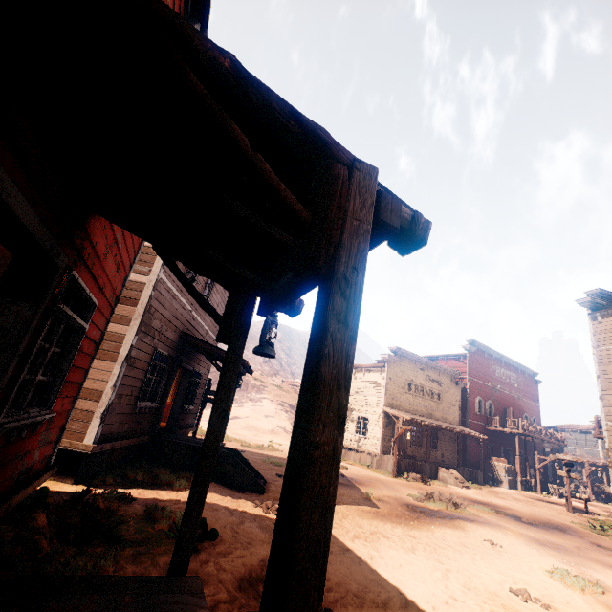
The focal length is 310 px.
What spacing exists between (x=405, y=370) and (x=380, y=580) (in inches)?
813

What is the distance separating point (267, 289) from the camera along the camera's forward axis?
340 cm

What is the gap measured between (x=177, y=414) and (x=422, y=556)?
8.47 m

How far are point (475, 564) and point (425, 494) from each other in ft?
22.2

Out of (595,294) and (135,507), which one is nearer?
(135,507)

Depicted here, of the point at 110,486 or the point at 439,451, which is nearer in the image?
the point at 110,486

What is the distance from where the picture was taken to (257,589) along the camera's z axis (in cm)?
396

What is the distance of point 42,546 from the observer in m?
3.32

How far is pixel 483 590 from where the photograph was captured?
5.60 m

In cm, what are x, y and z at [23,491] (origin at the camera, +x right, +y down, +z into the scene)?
(-330, 217, 358)

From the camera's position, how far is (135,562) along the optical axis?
152 inches

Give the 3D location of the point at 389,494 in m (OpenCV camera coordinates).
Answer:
(3.52, 7.94, 12.87)

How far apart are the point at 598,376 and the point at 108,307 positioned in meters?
23.1

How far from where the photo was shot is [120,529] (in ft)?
15.2

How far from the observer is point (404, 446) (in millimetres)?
23203

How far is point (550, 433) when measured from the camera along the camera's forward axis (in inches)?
1216

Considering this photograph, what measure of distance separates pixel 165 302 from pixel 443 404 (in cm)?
2571

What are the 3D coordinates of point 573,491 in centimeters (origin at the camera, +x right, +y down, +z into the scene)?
(2959, 2048, 3388)

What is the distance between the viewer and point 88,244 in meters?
3.36

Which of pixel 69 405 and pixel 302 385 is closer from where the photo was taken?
pixel 302 385

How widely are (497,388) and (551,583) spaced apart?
30371 millimetres

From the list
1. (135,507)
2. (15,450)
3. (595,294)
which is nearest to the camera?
(15,450)

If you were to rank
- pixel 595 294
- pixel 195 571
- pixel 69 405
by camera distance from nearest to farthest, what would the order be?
1. pixel 195 571
2. pixel 69 405
3. pixel 595 294
